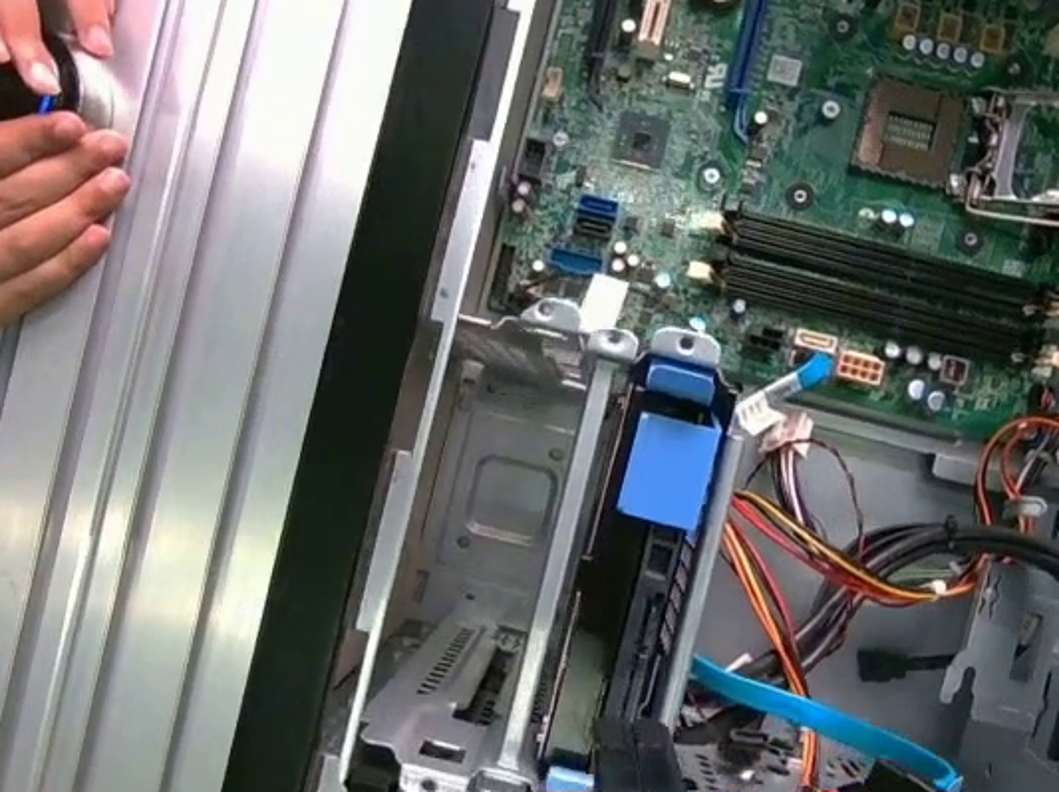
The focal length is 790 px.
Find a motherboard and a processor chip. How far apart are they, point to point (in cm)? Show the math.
Motherboard: at (765, 143), depth ~ 33.6 cm
Processor chip: at (910, 132), depth ~ 33.4 cm
Gap across the image ~ 6.2 cm
Depth gap = 33.6 - 33.4 = 0.2 cm
Straight-line distance = sqrt(gap across the image**2 + depth gap**2) = sqrt(6.2**2 + 0.2**2) = 6.2 cm
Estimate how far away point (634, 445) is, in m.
0.20
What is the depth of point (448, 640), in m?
0.31
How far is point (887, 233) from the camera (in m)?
0.34
